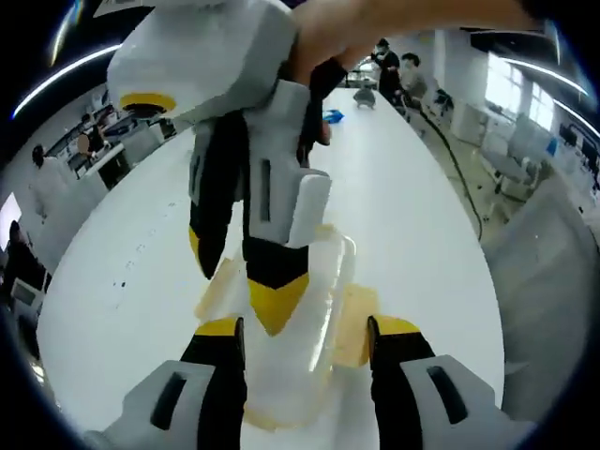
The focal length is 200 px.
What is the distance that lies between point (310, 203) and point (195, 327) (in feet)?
0.718

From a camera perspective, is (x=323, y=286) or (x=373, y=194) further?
(x=373, y=194)

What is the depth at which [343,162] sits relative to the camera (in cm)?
41.6

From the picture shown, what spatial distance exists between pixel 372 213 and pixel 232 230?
221 millimetres

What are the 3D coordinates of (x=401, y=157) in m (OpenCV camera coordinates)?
(0.234, -0.166, 0.428)

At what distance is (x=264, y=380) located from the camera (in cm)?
15.0

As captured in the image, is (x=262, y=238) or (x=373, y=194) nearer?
(x=262, y=238)

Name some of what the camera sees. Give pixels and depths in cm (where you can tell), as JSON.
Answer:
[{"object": "white table", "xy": [412, 216], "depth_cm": 28.7}, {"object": "clear rectangular plastic food container", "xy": [300, 319]}]

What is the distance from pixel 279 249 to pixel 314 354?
14.6 centimetres

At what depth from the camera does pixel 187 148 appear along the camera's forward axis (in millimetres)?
650

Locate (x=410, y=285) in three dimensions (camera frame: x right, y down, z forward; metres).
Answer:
(0.125, 0.073, 0.208)

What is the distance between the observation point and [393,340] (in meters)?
0.075

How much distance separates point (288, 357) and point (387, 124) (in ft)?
2.426

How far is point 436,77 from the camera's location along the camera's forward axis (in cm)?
238.9

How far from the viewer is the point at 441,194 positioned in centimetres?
32.0

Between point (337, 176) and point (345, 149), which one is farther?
point (345, 149)

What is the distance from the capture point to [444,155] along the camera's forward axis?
83.72 inches

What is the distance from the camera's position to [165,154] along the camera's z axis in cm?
67.4
